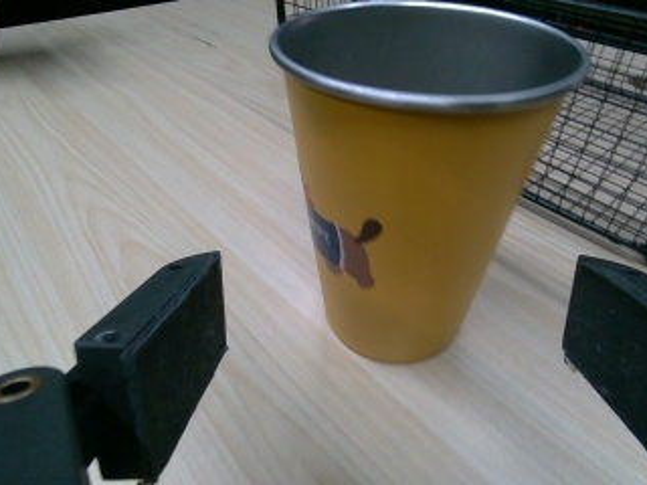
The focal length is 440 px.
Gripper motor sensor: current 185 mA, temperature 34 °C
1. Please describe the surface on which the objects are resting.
The objects are resting on a light-coloured surface with a wood-grain pattern.
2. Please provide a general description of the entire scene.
A yellow cup with a silver-coloured rim and a brown and blue printed design stands upright on a light wood-grain surface. Black gripper jaws are visible on either side of it, and a black wire mesh structure stands in the background.
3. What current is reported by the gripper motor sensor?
The gripper motor sensor reports a current of 185 mA.
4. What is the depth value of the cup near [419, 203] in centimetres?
About 11.4 cm
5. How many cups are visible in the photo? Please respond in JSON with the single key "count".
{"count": 1}
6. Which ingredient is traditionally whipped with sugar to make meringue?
Egg whites
